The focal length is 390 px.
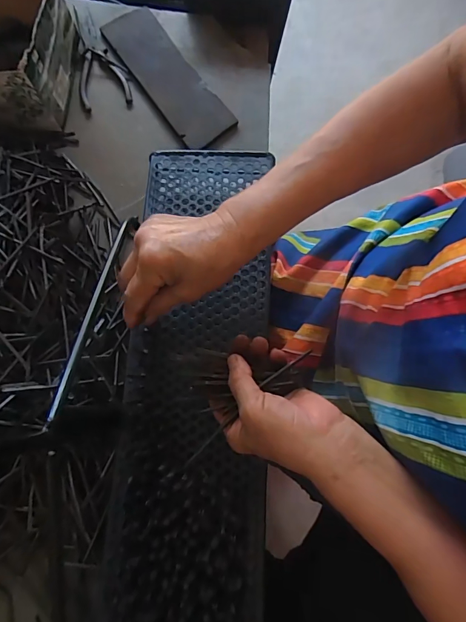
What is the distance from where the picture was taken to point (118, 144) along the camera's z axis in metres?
0.539

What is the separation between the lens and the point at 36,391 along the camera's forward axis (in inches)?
15.62

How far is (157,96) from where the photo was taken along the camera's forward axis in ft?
1.798

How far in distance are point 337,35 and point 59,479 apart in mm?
1559

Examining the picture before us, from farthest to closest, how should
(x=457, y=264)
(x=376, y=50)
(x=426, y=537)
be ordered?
(x=376, y=50)
(x=426, y=537)
(x=457, y=264)

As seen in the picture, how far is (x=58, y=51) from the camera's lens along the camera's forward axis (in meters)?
0.485

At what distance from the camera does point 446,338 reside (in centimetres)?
26.3

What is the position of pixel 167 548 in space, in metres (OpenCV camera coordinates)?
(-0.055, 0.188, 0.324)

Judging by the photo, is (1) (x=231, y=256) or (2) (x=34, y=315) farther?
(2) (x=34, y=315)

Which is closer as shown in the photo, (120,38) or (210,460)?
(210,460)

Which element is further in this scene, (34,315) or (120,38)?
(120,38)

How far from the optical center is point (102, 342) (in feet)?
1.501

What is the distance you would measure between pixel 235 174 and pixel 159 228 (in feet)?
0.563

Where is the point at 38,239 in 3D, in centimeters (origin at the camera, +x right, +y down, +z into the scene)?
(-21.5, -8.1, 41.7)

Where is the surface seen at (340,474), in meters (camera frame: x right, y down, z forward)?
(0.075, 0.116, 0.296)

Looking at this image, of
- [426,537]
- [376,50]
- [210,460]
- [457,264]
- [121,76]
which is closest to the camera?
[457,264]

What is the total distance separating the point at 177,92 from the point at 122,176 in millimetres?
151

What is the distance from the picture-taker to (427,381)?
278 millimetres

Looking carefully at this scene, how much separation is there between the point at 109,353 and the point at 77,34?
0.479 meters

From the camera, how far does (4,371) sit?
400 mm

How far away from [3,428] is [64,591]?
7.21 inches

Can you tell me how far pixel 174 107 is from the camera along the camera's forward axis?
545mm

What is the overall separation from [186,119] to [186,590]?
54.2cm
